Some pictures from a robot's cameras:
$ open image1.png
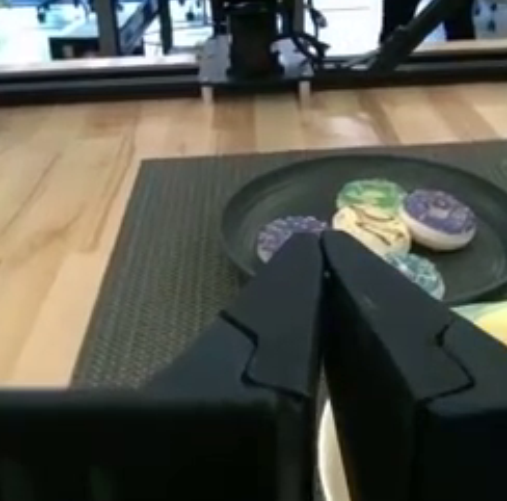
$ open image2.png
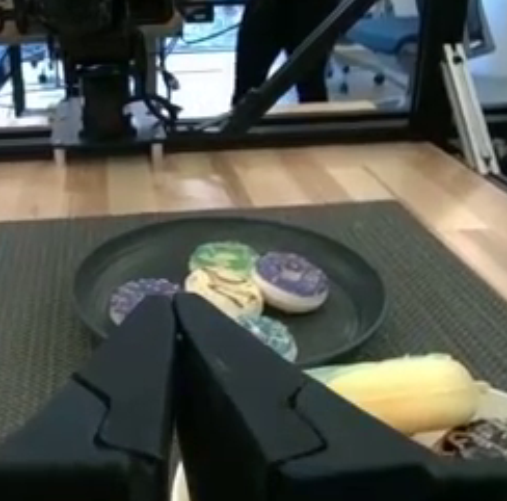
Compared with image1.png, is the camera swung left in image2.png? no
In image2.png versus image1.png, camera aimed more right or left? right
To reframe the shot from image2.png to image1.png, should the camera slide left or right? left
